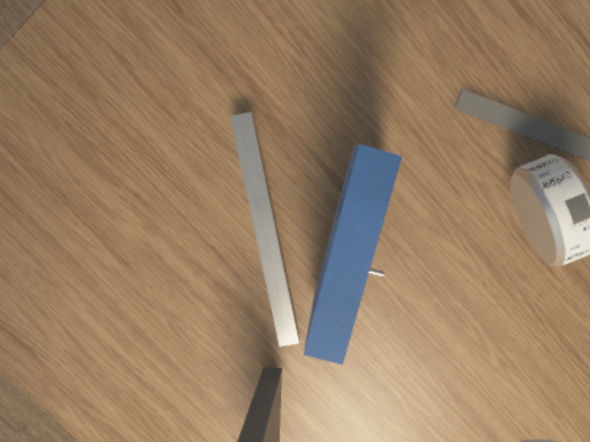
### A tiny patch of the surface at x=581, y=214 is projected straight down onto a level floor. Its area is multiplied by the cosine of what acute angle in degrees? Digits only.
1

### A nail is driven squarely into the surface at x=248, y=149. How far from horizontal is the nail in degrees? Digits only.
90

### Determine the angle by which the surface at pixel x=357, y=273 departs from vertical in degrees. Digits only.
90

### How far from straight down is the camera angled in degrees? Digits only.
9

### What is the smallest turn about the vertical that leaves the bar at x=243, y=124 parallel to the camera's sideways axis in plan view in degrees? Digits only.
79

